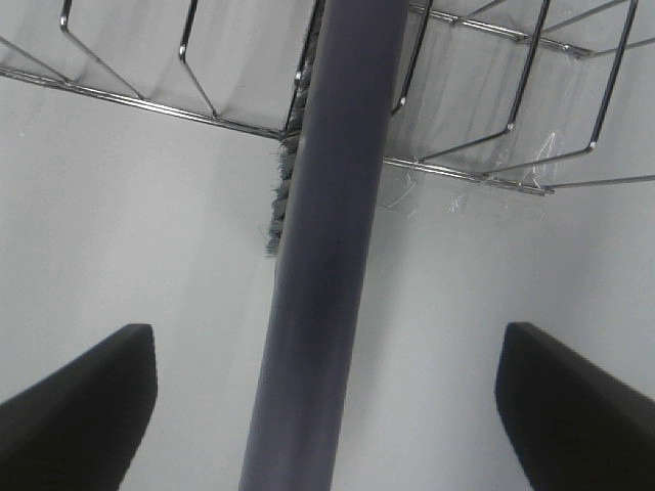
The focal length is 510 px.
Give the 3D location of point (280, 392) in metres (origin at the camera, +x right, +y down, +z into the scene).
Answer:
(-0.014, 0.049, 0.152)

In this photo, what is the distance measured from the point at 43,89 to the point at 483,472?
31.9 cm

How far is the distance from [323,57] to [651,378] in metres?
0.276

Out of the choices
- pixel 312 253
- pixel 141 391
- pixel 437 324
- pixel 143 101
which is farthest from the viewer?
pixel 437 324

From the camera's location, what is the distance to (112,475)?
0.096m

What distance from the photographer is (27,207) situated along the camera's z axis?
0.267m

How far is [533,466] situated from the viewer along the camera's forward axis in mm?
103

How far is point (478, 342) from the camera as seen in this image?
11.56 inches

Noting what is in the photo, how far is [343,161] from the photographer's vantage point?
0.512ft

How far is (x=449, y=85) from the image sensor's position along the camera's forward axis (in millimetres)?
279

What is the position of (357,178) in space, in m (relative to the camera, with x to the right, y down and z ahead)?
(0.009, -0.015, 0.157)

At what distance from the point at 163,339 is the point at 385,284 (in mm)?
125

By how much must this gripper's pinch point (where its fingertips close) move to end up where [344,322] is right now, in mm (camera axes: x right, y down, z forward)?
(5, -3, 34)

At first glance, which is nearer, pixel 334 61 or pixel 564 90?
pixel 334 61

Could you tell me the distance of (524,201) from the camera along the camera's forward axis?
0.945ft

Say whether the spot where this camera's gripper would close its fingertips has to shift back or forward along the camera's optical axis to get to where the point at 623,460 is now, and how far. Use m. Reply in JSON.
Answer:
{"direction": "back", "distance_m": 0.046}

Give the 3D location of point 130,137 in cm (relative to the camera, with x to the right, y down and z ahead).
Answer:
(-10.3, -4.7, 26.9)

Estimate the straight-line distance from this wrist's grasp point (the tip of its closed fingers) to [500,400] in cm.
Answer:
4.0

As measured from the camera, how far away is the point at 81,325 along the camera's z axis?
0.275 meters

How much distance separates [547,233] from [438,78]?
0.107 m

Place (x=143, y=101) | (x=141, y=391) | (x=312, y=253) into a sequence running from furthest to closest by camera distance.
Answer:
(x=143, y=101) > (x=312, y=253) > (x=141, y=391)

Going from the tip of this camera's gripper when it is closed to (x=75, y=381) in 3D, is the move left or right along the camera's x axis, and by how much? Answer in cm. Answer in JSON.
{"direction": "left", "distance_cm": 4.4}

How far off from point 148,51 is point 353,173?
0.166 m

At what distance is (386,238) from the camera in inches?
11.19

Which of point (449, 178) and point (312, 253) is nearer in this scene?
point (312, 253)

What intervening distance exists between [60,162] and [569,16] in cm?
28.1

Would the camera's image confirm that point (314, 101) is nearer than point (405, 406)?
Yes
